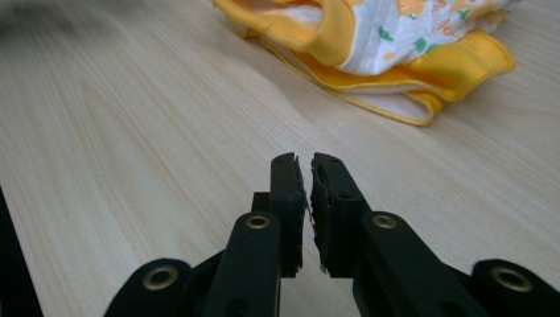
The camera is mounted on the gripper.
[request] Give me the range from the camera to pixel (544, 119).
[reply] 6.4 inches, roughly.
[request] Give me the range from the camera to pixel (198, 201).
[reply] 5.9 inches, roughly.
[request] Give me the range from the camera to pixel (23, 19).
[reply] 10.2 inches, roughly.
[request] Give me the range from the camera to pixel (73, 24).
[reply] 9.8 inches, roughly.
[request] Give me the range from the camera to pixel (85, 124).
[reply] 7.3 inches, roughly.
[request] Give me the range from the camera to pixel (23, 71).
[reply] 8.6 inches, roughly.
